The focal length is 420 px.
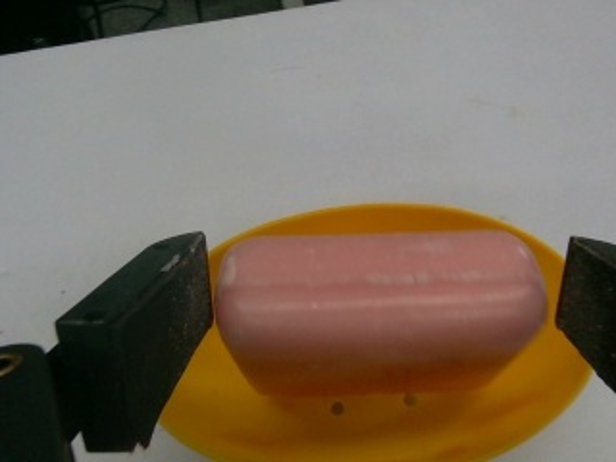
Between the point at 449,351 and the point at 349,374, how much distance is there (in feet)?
0.078

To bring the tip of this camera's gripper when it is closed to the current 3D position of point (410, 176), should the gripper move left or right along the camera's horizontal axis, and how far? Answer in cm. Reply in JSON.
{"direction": "right", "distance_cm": 3.1}

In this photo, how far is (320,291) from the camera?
3.70 inches

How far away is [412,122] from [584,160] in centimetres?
9.0

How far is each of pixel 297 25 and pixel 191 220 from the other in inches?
5.84

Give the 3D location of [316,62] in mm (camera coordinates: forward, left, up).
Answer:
(246, -5, 100)

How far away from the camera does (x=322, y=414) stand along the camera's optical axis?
132 mm

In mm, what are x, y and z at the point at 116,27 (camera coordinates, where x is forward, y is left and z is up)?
(1409, 625, 667)

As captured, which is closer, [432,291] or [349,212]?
[432,291]

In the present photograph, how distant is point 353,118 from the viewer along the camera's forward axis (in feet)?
0.732

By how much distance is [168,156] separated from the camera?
0.217m

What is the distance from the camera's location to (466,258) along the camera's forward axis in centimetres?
9.5

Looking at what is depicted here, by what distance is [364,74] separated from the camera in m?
0.239

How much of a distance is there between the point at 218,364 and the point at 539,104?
213mm

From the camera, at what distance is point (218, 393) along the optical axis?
0.401ft

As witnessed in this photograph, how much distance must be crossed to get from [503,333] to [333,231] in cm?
5.9

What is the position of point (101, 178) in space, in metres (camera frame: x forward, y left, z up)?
(0.213, 0.101, 0.026)

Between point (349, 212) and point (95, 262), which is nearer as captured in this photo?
point (349, 212)

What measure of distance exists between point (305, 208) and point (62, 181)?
121 mm

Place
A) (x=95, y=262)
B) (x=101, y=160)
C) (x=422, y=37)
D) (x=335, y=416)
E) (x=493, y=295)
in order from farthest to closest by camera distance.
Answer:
(x=422, y=37)
(x=101, y=160)
(x=95, y=262)
(x=335, y=416)
(x=493, y=295)

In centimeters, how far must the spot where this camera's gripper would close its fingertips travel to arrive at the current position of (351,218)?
2.3

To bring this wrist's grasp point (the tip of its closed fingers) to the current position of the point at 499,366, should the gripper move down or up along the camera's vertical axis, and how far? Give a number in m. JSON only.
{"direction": "down", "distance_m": 0.029}

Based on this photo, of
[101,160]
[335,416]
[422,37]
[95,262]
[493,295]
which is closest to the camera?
[493,295]

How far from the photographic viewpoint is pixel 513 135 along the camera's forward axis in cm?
21.2

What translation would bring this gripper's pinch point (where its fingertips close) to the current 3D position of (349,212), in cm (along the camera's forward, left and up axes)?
(2.0, 0.6, 1.2)

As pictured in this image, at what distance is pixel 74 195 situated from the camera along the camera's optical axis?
20.9cm

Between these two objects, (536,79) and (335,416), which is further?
(536,79)
